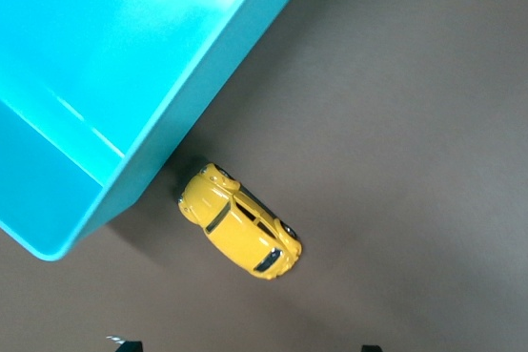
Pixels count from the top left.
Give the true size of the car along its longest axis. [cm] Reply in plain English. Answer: close to 10.5cm
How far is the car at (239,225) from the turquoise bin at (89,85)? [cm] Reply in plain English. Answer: Roughly 16.7cm in a straight line.
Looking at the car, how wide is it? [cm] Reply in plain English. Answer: 5.1cm, roughly.
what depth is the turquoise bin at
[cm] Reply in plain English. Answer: 29.4cm, roughly.
